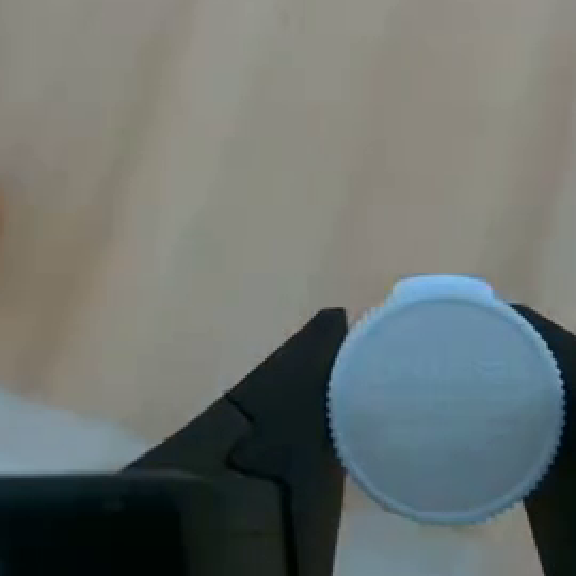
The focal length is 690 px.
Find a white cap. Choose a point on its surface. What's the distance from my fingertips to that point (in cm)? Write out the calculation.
Where the fingertips would meet: at (420, 341), depth: about 11.0 cm
White cap: at (446, 382), depth: about 7.6 cm
Ahead = object depth - fingertip depth = 7.6 - 11.0 = -3.4 cm
Right of the fingertips: about 0.0 cm
Down from the fingertips: about -0.1 cm
Total distance = sqrt(ahead^2 + right^2 + down^2) = sqrt((-3.4)^2 + 0.0^2 + (-0.1)^2) = 3.4 cm
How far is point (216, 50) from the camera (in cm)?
16.3
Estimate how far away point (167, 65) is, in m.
0.163
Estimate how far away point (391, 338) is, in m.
0.076
